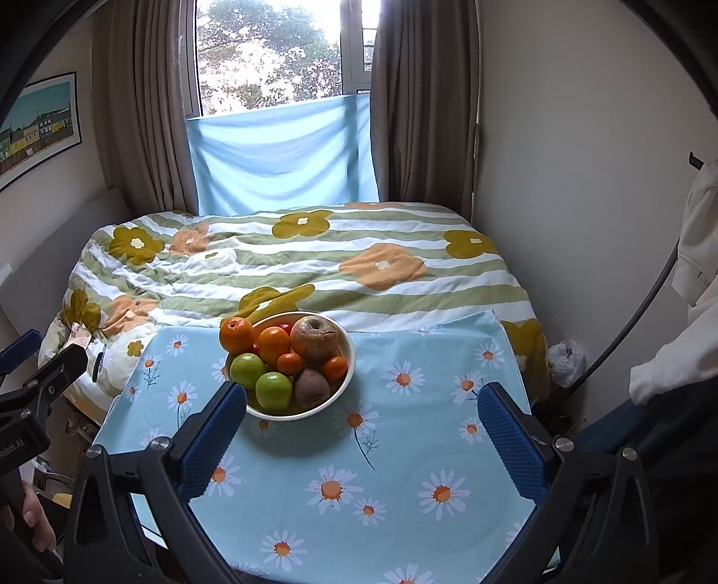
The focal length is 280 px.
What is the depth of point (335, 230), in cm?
110.0
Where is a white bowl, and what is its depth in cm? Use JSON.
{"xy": [347, 342], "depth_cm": 41.1}
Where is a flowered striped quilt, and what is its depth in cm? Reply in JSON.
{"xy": [314, 256], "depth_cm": 98.3}
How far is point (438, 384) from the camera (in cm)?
38.7
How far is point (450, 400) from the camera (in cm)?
36.5
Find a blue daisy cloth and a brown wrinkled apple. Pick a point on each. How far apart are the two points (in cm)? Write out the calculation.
Blue daisy cloth: pixel (404, 449), depth ≈ 31.7 cm
Brown wrinkled apple: pixel (314, 338), depth ≈ 37.6 cm
Offset in the image plane ≈ 18.3 cm
Depth offset = 37.6 - 31.7 = 5.9 cm
Distance = √(offset in the image plane² + depth offset²) = √(18.3² + 5.9²) = 19.2 cm
